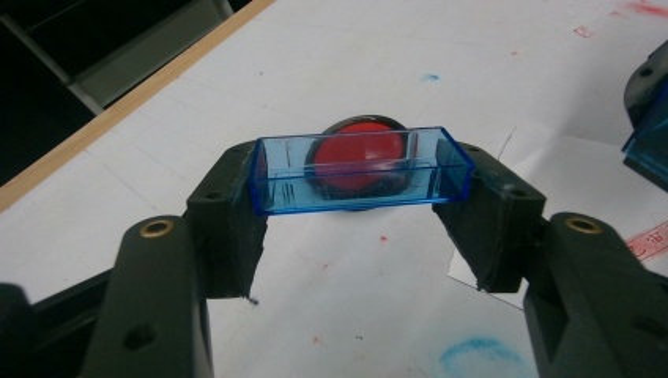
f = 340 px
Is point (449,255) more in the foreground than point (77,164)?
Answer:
yes
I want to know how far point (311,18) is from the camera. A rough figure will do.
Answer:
38 centimeters
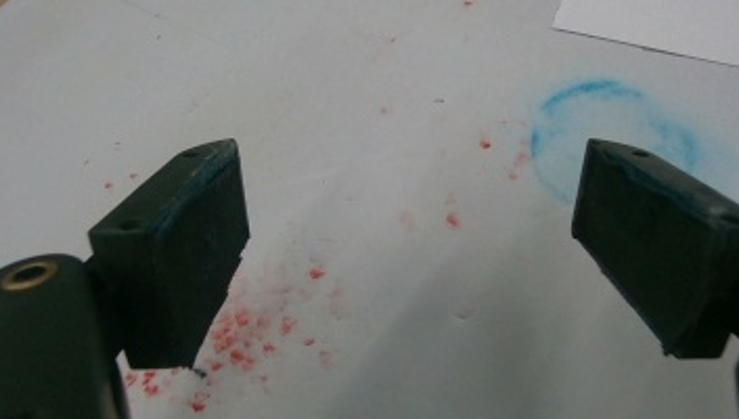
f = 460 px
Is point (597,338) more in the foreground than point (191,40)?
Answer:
yes
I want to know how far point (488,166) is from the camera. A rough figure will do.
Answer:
14 centimeters
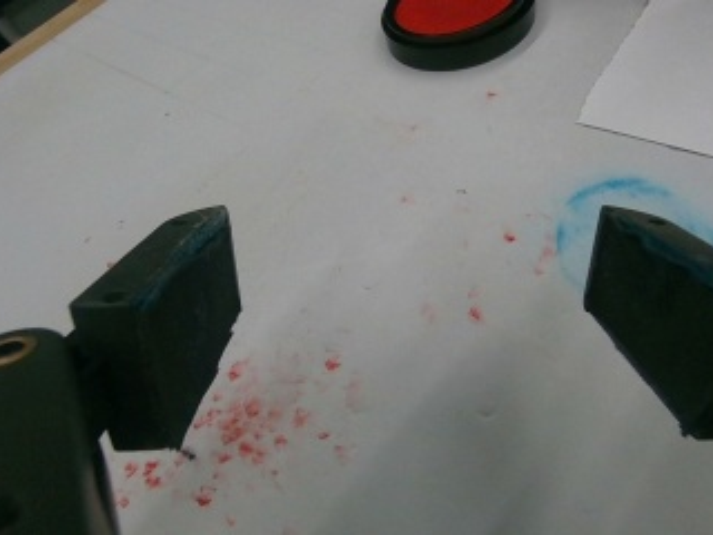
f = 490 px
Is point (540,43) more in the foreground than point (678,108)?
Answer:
no
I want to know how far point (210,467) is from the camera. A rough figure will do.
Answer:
14 centimeters
